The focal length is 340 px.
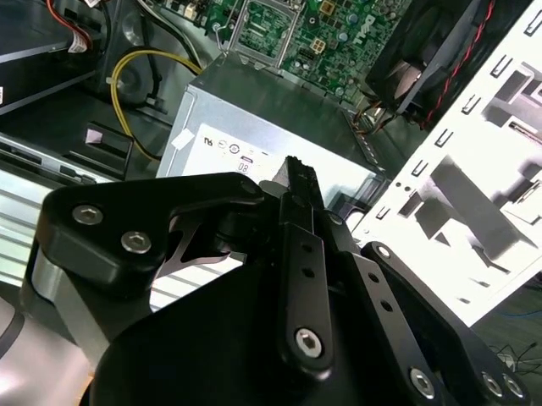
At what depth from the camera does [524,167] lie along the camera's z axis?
37.9 centimetres

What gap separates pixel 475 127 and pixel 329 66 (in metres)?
0.18

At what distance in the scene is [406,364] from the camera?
65 mm

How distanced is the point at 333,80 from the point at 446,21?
139 millimetres

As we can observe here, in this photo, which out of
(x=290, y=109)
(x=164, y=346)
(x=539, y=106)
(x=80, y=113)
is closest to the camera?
(x=164, y=346)

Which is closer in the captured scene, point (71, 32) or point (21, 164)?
point (21, 164)

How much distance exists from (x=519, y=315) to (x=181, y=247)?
86.39 inches

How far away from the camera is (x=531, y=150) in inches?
14.51

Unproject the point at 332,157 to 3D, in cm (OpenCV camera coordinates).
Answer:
(4.0, -2.8, 21.8)

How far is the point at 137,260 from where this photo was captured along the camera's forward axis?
0.07 metres

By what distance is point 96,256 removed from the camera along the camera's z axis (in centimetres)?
6.8

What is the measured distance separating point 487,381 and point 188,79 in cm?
34.2

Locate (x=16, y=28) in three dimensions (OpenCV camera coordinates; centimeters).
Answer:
(-18.1, -12.3, 23.6)

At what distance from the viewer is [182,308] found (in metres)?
0.07

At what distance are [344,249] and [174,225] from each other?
5.2cm

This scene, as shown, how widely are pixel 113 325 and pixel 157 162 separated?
243 millimetres

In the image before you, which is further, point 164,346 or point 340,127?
point 340,127

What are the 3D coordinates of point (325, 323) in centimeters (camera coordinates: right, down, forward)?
(1.1, 2.5, 6.8)

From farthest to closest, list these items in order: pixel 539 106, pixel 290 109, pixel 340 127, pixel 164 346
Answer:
pixel 539 106 → pixel 340 127 → pixel 290 109 → pixel 164 346

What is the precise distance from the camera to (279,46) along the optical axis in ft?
1.02

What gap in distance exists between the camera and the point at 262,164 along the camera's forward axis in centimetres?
22.2

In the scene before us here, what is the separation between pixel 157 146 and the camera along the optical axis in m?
0.32

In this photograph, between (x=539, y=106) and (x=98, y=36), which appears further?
(x=539, y=106)
